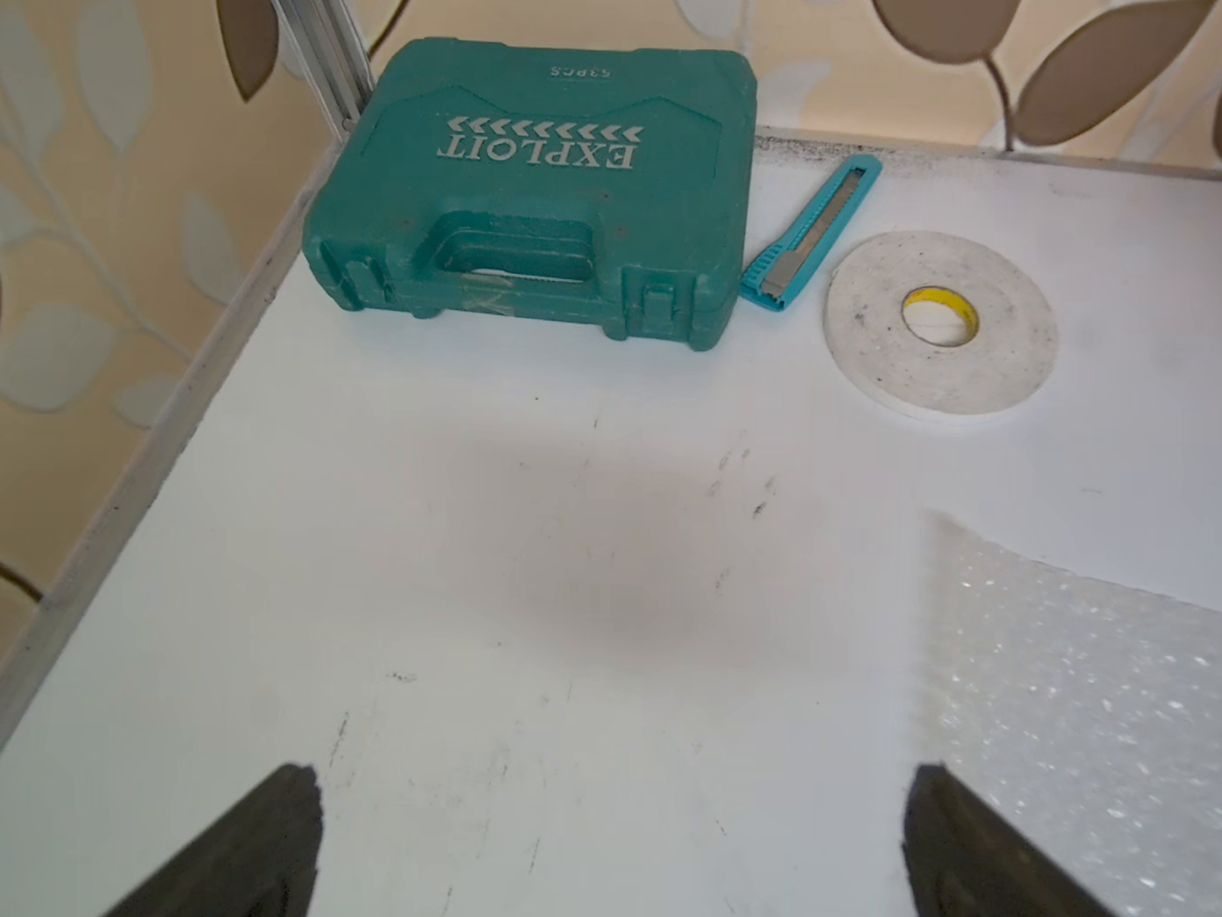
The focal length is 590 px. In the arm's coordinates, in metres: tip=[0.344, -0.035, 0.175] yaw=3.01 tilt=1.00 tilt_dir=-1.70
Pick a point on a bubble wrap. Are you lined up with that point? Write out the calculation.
Bubble wrap: at (1220, 761)
Spot straight below the gripper: (613, 815)
Error right in the picture ≈ 0.243 m
Error up in the picture ≈ 0.015 m
Picture right, in the arm's axes = (cos(yaw), sin(yaw)) = (cos(3.01), sin(3.01)) = (-0.991, 0.131)
Picture up, in the arm's axes = (-sin(yaw), cos(yaw)) = (-0.131, -0.991)
Move = error right × picture right + error up × picture up = 0.243 × (-0.991, 0.131) + 0.015 × (-0.131, -0.991) = (-0.243, 0.017) m
New position = tip + move = (0.344, -0.035) + (-0.243, 0.017) = (0.101, -0.018) m
Length of the move = √((-0.243)² + 0.017²) = 0.244 m
Lined up (within 0.02 m)? 0.244 ≥ 0.02, so no
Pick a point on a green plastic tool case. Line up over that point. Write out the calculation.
Green plastic tool case: at (541, 180)
Spot straight below the gripper: (613, 815)
Error right in the picture ≈ -0.038 m
Error up in the picture ≈ 0.290 m
Picture right, in the arm's axes = (cos(yaw), sin(yaw)) = (cos(3.01), sin(3.01)) = (-0.991, 0.131)
Picture up, in the arm's axes = (-sin(yaw), cos(yaw)) = (-0.131, -0.991)
Move = error right × picture right + error up × picture up = -0.038 × (-0.991, 0.131) + 0.290 × (-0.131, -0.991) = (0.000, -0.292) m
New position = tip + move = (0.344, -0.035) + (0.000, -0.292) = (0.344, -0.327) m
Length of the move = √(0.000² + (-0.292)²) = 0.292 m
Lined up before moving (within 0.02 m)? 0.292 ≥ 0.02, so no
